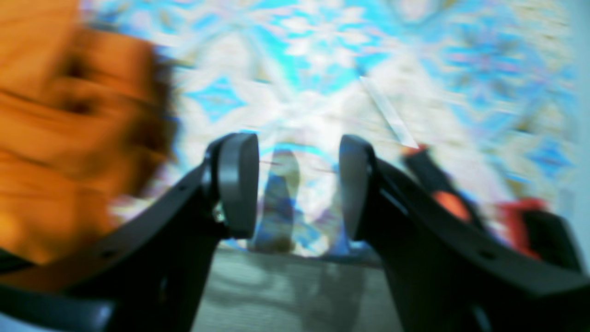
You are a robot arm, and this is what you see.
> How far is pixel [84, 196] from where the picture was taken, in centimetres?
Depth: 15 centimetres.
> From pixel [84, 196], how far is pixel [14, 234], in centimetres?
Around 4 centimetres.
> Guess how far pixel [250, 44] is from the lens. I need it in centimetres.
Approximately 17 centimetres.
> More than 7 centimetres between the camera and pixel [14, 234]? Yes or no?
yes
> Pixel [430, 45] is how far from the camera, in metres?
Looks like 0.19 metres.
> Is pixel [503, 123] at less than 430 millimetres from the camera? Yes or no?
yes
